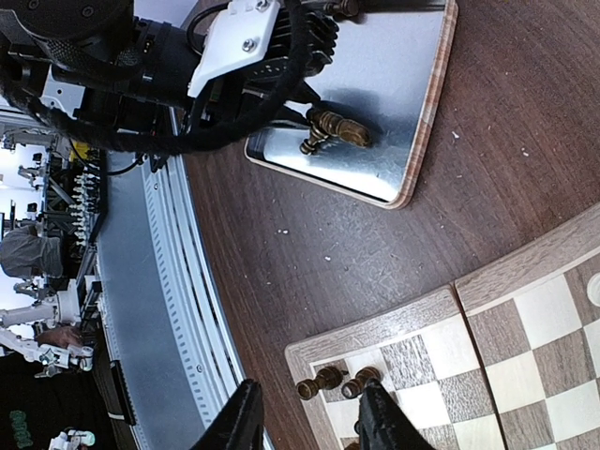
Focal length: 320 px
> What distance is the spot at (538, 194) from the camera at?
15.0 cm
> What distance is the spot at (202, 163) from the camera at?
37.4 cm
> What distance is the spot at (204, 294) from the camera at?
35.8 cm
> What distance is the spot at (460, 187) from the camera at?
18.3 cm
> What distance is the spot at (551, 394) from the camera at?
11.5 cm
